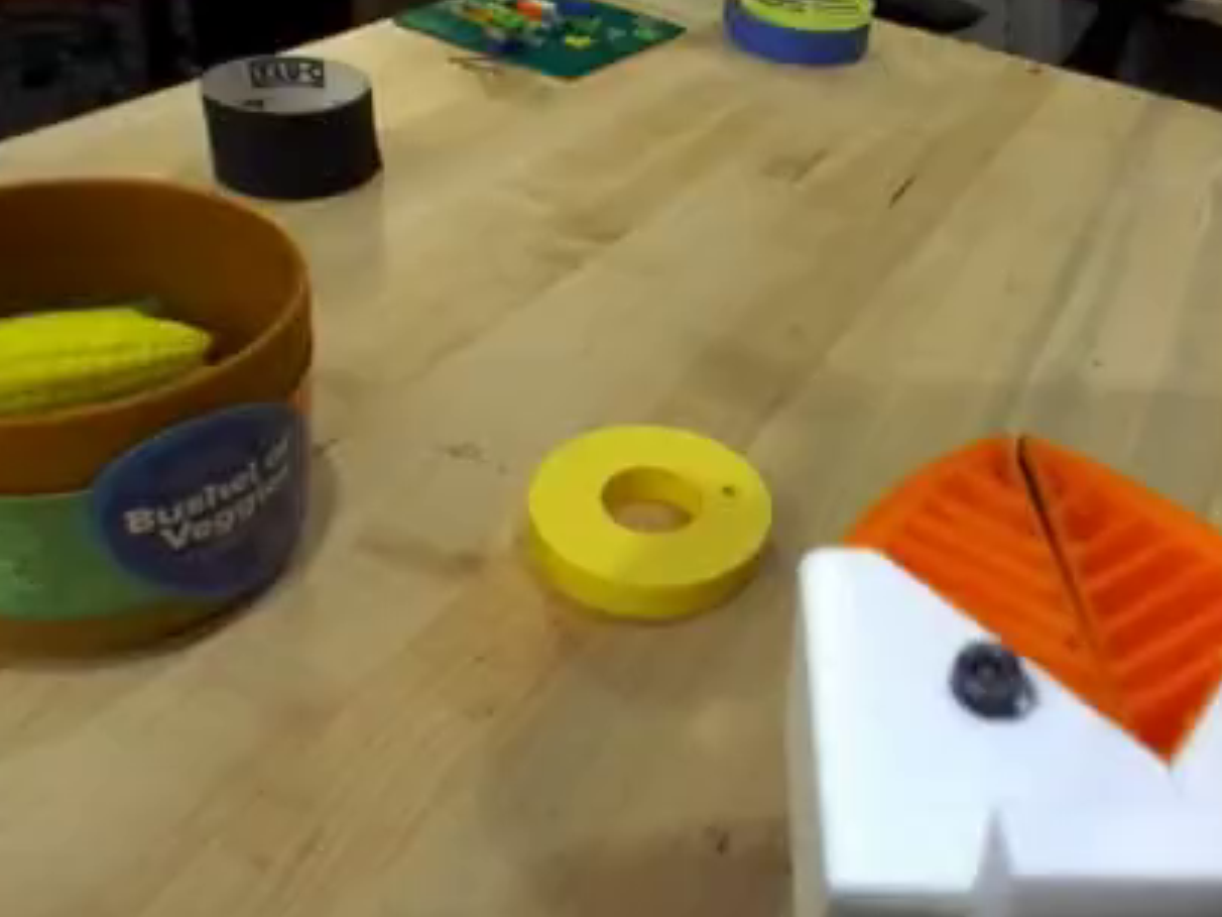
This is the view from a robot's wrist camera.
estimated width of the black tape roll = 8 centimeters.
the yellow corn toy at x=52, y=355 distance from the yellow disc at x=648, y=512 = 20 centimeters.
